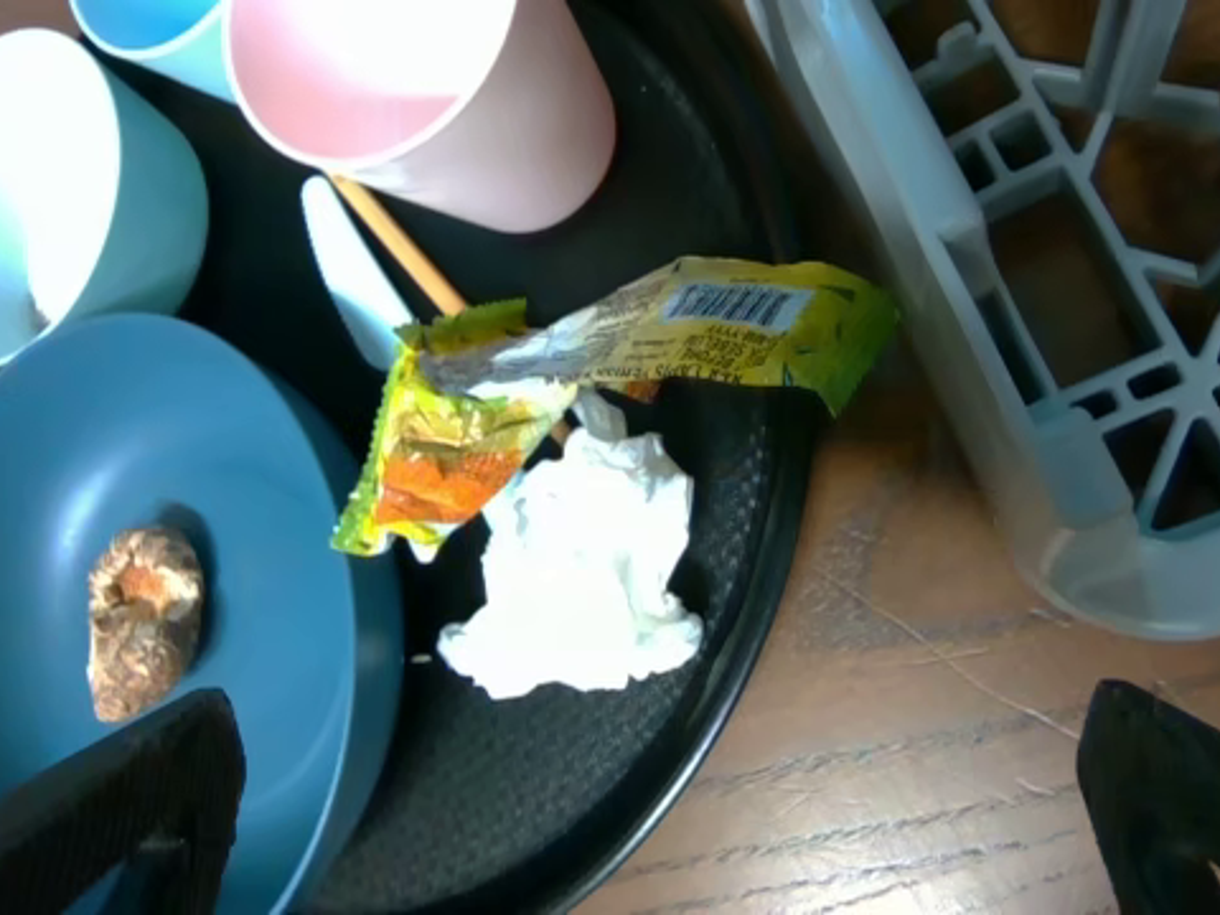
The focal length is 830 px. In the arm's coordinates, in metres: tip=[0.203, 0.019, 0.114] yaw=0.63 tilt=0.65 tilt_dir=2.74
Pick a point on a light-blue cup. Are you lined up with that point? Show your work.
Light-blue cup: pixel (169, 41)
Going straight down, the gripper lands at: (841, 646)
Gap right in the picture ≈ -0.148 m
Gap up in the picture ≈ 0.149 m
Picture right, in the arm's axes = (cos(yaw), sin(yaw)) = (cos(0.63), sin(0.63)) = (0.808, 0.589)
Picture up, in the arm's axes = (-sin(yaw), cos(yaw)) = (-0.589, 0.808)
Move = gap right · picture right + gap up · picture up = -0.148 · (0.808, 0.589) + 0.149 · (-0.589, 0.808) = (-0.207, 0.033) m
Goal = tip + move = (0.203, 0.019) + (-0.207, 0.033) = (-0.004, 0.052) m
Length of the move = √((-0.207)² + 0.033²) = 0.210 m
Lined up (within 0.02 m)? 0.210 ≥ 0.02, so no
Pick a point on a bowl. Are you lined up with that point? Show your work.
Bowl: pixel (128, 430)
Going straight down, the gripper lands at: (841, 646)
Gap right in the picture ≈ -0.243 m
Gap up in the picture ≈ 0.064 m
Picture right, in the arm's axes = (cos(yaw), sin(yaw)) = (cos(0.63), sin(0.63)) = (0.808, 0.589)
Picture up, in the arm's axes = (-sin(yaw), cos(yaw)) = (-0.589, 0.808)
Move = gap right · picture right + gap up · picture up = -0.243 · (0.808, 0.589) + 0.064 · (-0.589, 0.808) = (-0.234, -0.091) m
Goal = tip + move = (0.203, 0.019) + (-0.234, -0.091) = (-0.031, -0.072) m
Length of the move = √((-0.234)² + (-0.091)²) = 0.251 m
Lined up (within 0.02 m)? 0.251 ≥ 0.02, so no
